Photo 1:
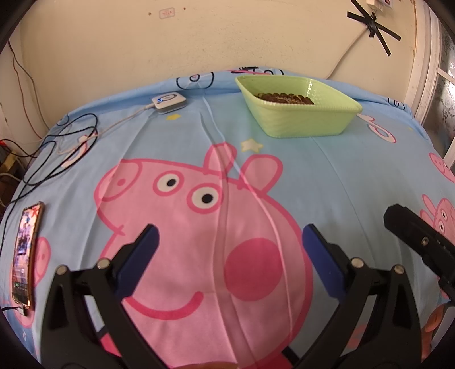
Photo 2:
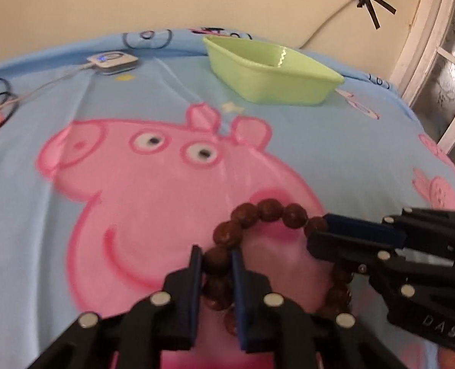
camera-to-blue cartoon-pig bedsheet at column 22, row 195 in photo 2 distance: 0.13 metres
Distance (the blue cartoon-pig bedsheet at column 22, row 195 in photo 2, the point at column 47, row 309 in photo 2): 0.09 metres
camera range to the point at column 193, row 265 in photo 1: 0.12 metres
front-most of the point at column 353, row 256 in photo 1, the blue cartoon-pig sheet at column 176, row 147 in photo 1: the point at column 353, row 256 in photo 1
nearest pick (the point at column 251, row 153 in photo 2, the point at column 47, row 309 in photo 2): the point at column 47, row 309 in photo 2
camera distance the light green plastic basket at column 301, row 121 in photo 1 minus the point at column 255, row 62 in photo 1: -0.13 metres
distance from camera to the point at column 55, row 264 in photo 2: 0.10 metres
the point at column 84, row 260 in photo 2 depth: 0.11 metres
